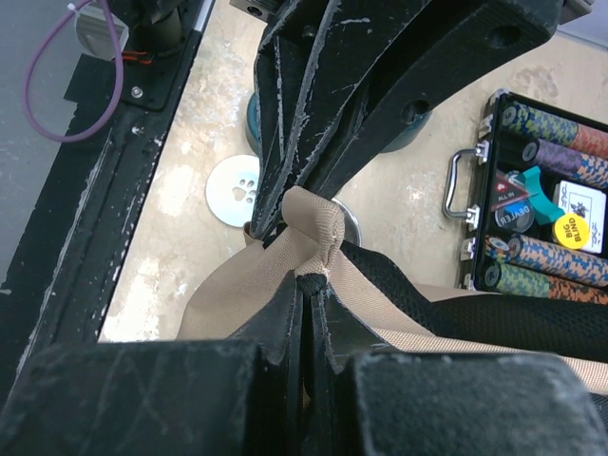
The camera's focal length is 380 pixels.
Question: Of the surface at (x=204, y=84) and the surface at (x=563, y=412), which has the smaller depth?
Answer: the surface at (x=563, y=412)

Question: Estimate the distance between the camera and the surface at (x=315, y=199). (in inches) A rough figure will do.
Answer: about 5 inches

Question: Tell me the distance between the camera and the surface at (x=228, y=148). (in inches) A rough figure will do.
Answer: about 19 inches

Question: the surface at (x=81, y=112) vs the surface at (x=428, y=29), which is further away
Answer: the surface at (x=81, y=112)

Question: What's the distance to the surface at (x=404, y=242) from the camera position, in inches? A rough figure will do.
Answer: about 19 inches

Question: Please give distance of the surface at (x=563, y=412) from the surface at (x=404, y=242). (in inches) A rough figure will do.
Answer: about 19 inches

